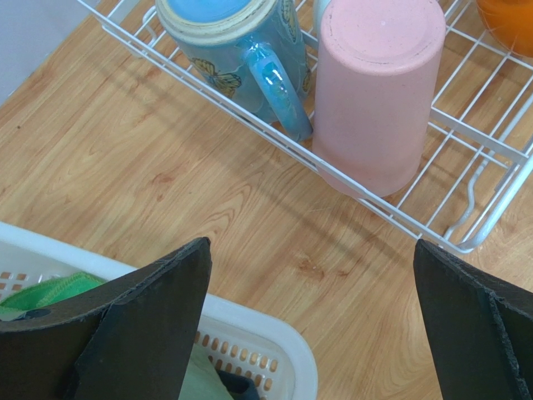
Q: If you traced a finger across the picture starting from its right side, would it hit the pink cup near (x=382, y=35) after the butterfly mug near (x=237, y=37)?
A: no
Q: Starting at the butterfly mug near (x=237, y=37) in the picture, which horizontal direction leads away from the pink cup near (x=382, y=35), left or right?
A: left
